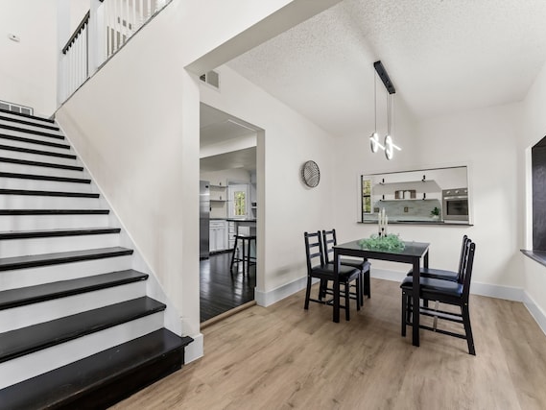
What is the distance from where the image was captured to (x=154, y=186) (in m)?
2.18

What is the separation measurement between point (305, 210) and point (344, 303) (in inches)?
55.7

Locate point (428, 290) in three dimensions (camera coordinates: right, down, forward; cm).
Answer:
(137, 75, 230)

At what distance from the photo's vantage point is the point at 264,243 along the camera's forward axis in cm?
319

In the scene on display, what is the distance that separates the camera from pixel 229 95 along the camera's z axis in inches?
109

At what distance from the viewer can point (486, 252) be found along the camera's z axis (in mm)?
3600

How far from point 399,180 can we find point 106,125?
14.0 ft

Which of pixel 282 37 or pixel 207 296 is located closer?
pixel 282 37

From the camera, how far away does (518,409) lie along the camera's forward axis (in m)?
1.57

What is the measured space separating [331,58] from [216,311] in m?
2.91

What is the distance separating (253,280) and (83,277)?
2.49 metres

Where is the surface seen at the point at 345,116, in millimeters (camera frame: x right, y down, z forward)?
(1114, -1355, 3984)

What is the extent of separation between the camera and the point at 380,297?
3453 mm

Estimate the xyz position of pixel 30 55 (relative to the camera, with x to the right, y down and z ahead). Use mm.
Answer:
(-4230, -2607, 4382)

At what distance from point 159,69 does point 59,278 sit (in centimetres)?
184

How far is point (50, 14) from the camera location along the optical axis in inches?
182

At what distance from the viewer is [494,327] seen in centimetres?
260

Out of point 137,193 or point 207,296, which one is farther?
point 207,296

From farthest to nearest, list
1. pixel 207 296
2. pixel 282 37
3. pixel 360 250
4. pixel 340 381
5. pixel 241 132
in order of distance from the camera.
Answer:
pixel 241 132 > pixel 207 296 > pixel 360 250 > pixel 282 37 > pixel 340 381

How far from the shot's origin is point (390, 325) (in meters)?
2.63

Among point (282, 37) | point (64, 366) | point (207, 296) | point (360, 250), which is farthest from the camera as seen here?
point (207, 296)

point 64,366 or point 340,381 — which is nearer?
point 64,366

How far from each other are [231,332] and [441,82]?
3505 mm
